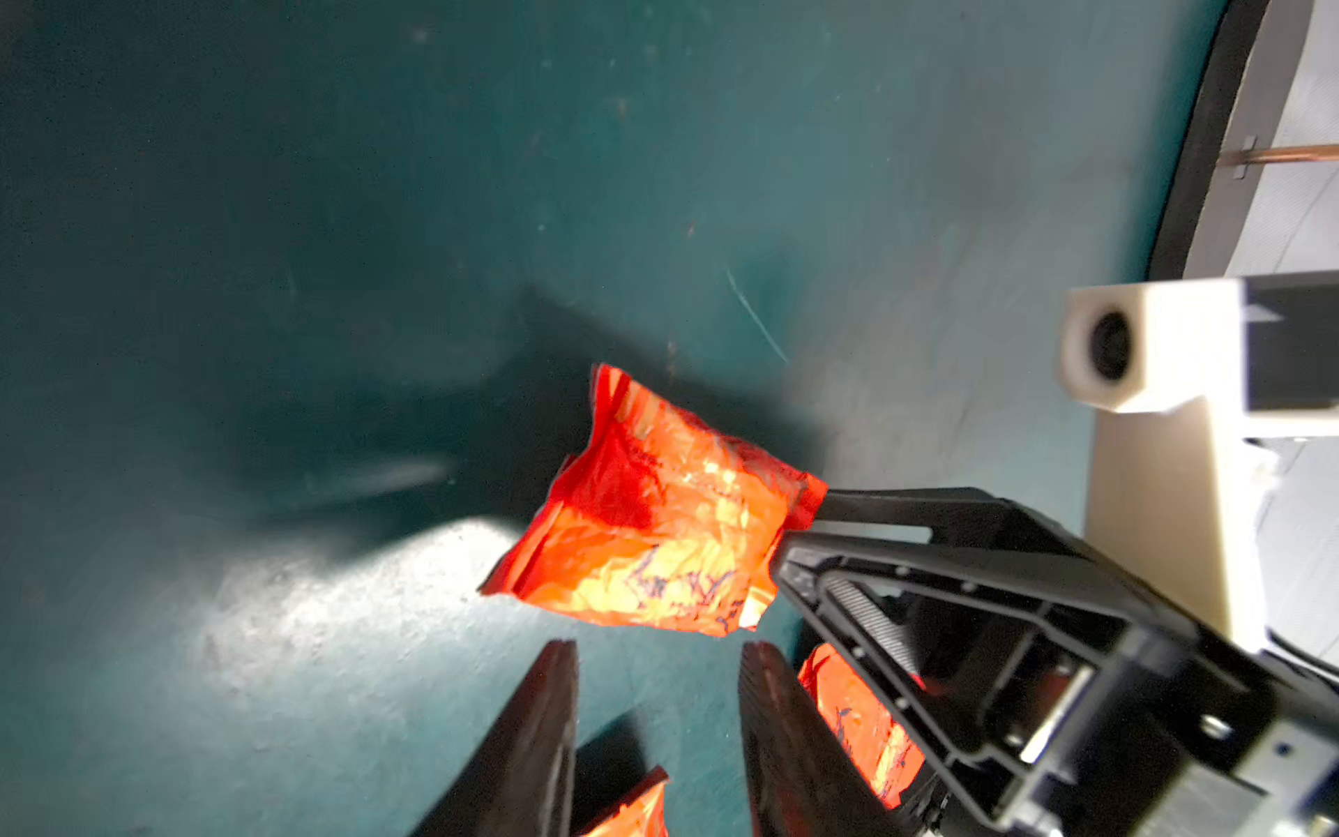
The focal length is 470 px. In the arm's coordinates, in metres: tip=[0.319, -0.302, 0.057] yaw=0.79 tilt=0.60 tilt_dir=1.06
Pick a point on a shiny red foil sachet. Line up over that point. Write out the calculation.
Shiny red foil sachet: pixel (656, 518)
Going straight down, the gripper lands at: (623, 619)
Error right in the picture ≈ 0.010 m
Error up in the picture ≈ 0.020 m
Picture right, in the arm's axes = (cos(yaw), sin(yaw)) = (cos(0.79), sin(0.79)) = (0.704, 0.710)
Picture up, in the arm's axes = (-sin(yaw), cos(yaw)) = (-0.710, 0.704)
Move = error right × picture right + error up × picture up = 0.010 × (0.704, 0.710) + 0.020 × (-0.710, 0.704) = (-0.007, 0.021) m
Target = tip + move = (0.319, -0.302) + (-0.007, 0.021) = (0.312, -0.281) m
Length of the move = √((-0.007)² + 0.021²) = 0.022 m
Lined up to begin with (within 0.02 m)? 0.022 ≥ 0.02, so no
